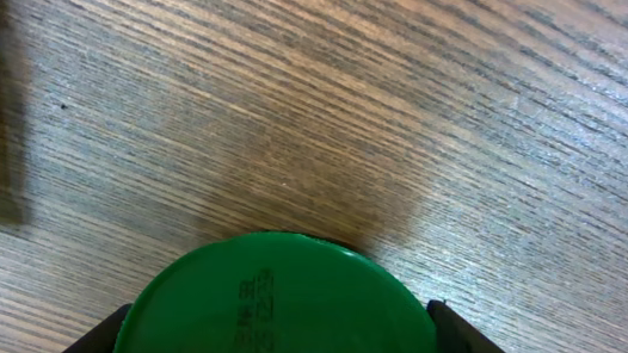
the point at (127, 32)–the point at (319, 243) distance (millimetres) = 61
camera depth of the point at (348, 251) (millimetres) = 89
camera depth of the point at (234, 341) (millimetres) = 71
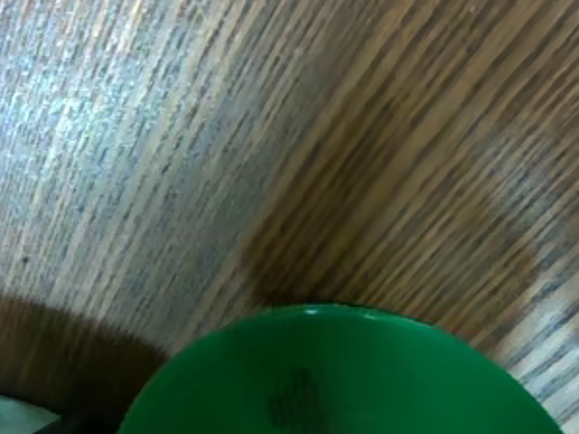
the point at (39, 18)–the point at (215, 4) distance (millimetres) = 27
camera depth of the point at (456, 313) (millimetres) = 104
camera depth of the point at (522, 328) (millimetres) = 103
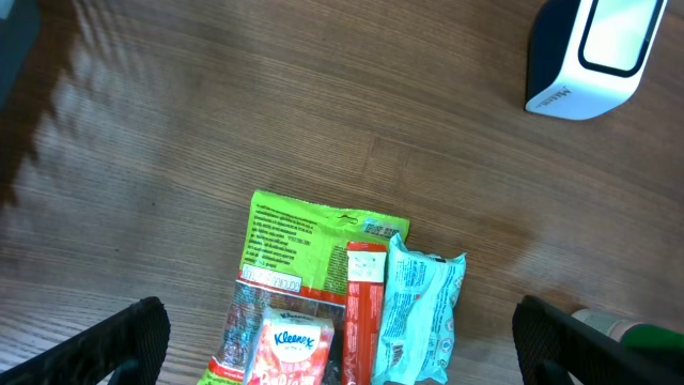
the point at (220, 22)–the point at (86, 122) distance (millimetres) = 140
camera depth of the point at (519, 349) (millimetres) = 93
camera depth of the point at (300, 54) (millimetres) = 322
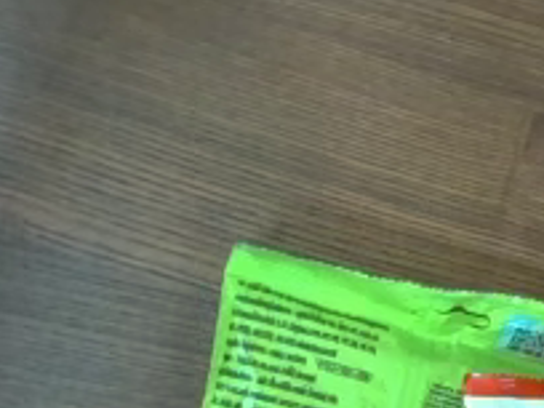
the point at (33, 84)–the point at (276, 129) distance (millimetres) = 82
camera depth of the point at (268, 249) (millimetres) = 295
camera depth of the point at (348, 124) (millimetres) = 318
